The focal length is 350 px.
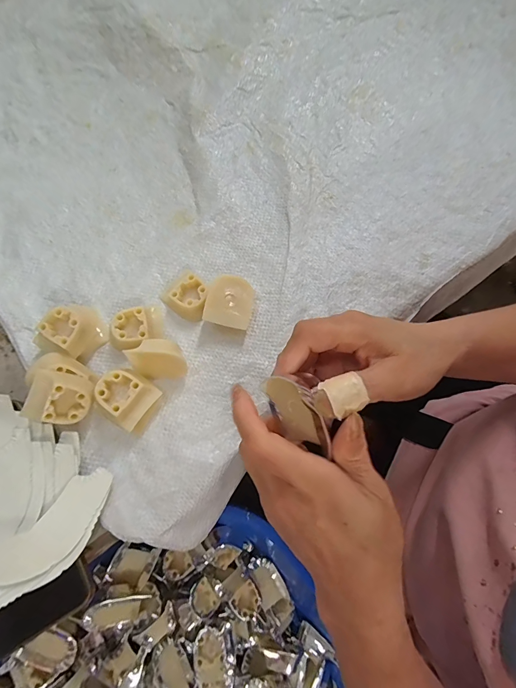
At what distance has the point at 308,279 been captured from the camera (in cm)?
32.1

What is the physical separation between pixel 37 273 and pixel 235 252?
0.611ft

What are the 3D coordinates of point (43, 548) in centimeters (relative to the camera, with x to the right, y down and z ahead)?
(-15.1, 14.3, 24.3)

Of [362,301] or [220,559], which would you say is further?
[220,559]

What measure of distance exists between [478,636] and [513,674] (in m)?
0.032

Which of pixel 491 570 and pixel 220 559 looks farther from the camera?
pixel 220 559

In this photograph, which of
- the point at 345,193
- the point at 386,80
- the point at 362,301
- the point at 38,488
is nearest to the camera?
the point at 38,488

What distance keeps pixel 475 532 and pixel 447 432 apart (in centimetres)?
10.9

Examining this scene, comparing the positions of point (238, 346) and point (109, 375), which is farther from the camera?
point (238, 346)

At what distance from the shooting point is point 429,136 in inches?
14.58

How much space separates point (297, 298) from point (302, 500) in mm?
178

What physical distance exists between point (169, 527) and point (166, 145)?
1.207 feet

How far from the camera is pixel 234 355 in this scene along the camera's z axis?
300mm

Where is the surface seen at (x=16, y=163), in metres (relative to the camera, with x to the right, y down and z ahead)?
(-0.251, -0.188, 0.360)

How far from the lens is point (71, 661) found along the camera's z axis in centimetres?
31.3

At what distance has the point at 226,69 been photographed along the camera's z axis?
0.385 metres

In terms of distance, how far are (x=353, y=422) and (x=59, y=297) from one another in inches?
11.09

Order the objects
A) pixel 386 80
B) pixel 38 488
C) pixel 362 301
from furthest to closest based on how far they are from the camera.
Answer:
pixel 386 80, pixel 362 301, pixel 38 488

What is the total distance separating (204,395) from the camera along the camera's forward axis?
0.951 feet

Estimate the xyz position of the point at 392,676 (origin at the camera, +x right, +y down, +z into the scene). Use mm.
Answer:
(71, 176, 183)

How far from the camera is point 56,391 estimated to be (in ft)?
0.832

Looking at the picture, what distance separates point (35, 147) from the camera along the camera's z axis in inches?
14.44

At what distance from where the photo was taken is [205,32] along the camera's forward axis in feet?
1.353
